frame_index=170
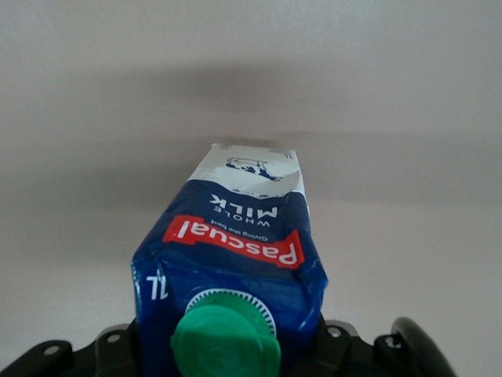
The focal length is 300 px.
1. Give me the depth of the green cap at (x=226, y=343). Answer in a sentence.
It's 9.4cm away.
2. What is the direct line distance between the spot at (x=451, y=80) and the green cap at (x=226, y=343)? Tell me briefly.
About 31.8cm apart.
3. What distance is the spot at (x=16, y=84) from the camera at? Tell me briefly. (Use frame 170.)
About 31.9cm.
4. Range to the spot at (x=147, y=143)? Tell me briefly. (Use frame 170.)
Close to 33.9cm.
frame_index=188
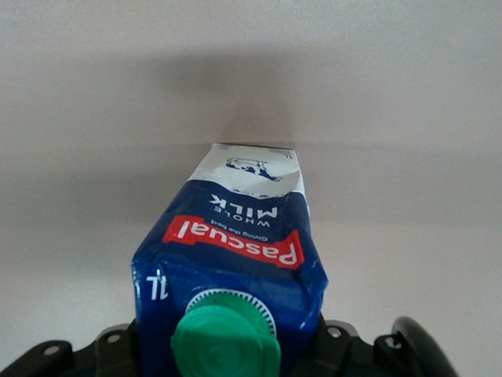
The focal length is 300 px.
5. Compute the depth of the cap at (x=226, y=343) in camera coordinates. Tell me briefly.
Maybe 10.5cm.
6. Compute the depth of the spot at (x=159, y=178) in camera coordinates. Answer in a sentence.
That's 29.0cm.
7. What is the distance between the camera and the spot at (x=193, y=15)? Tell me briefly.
22.3cm.
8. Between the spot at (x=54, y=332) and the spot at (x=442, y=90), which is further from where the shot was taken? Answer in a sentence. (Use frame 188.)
That would be the spot at (x=54, y=332).
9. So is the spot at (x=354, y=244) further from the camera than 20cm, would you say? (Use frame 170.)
Yes.
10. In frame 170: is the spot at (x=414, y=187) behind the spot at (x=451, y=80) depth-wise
Yes.
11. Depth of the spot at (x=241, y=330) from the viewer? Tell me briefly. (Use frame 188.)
Estimated at 10.3cm.
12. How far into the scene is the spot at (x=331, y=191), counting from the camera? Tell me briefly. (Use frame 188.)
Estimated at 28.4cm.
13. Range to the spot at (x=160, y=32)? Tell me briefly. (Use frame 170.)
Maybe 28.8cm.
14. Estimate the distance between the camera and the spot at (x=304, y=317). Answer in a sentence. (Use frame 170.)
I'd estimate 10.0cm.
